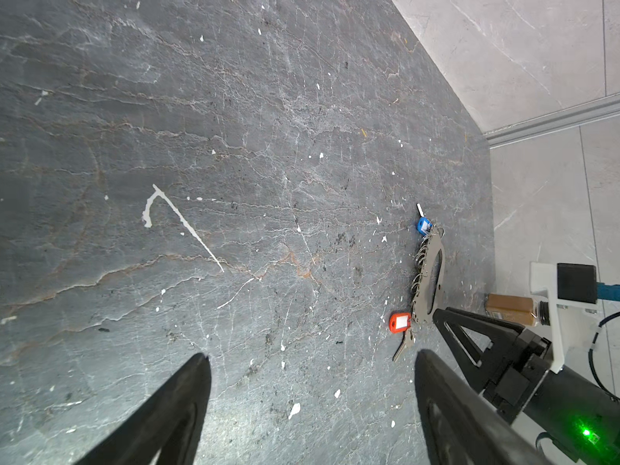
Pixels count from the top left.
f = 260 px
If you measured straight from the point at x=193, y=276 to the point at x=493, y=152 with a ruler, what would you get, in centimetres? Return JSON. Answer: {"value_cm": 87.9}
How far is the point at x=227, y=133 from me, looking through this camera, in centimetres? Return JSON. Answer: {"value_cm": 19.8}
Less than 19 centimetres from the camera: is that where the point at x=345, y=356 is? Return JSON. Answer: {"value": false}
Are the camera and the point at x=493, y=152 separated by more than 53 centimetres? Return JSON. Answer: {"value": true}
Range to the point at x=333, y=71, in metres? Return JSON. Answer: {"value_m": 0.284}
